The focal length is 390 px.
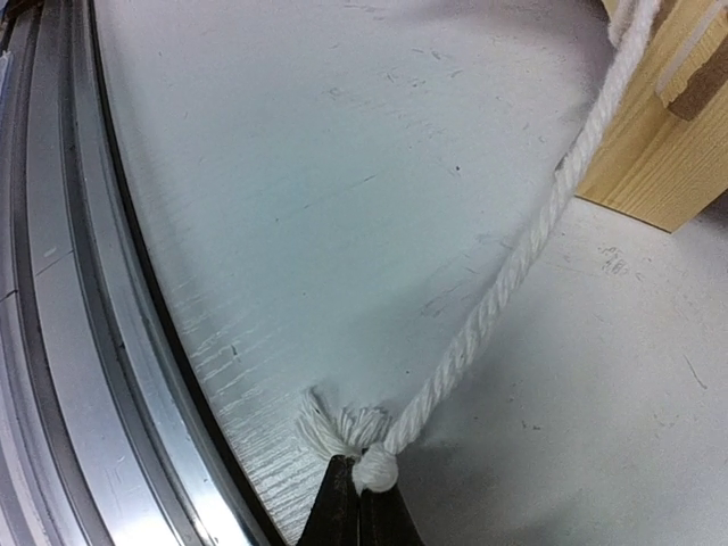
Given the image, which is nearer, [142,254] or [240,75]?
[142,254]

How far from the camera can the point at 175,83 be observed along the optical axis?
0.157 metres

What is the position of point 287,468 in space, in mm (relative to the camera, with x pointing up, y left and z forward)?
(-53, 19, 97)

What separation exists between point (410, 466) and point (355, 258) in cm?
6.4

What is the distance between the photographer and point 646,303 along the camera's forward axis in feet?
0.382

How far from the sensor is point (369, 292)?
11.7 centimetres

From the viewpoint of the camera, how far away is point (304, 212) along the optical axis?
128mm

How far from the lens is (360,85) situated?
0.154m

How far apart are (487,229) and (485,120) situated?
0.053 meters

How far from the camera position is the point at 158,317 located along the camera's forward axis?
11.2 cm

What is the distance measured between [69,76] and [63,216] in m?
0.103

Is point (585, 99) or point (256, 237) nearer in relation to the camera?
point (256, 237)

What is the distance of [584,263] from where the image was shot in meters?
0.122

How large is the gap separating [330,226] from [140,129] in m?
0.100

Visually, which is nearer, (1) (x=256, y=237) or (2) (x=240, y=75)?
(1) (x=256, y=237)

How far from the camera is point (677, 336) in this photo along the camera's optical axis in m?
0.111

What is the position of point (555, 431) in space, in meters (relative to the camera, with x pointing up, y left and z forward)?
(-0.047, -0.060, 0.101)

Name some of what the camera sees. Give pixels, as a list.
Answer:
- white cord (513, 273)
